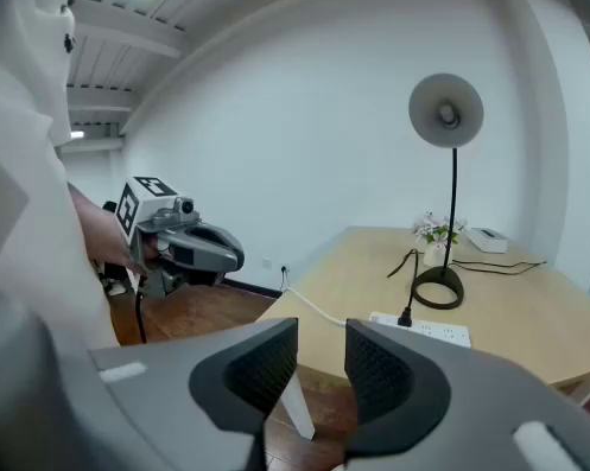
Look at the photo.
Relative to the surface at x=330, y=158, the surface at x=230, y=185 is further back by 469 mm.
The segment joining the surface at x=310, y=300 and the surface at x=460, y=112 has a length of 543 mm.
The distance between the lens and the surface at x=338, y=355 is 267 mm.
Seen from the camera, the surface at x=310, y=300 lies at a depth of 440 mm.
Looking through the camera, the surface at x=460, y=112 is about 219 mm away.
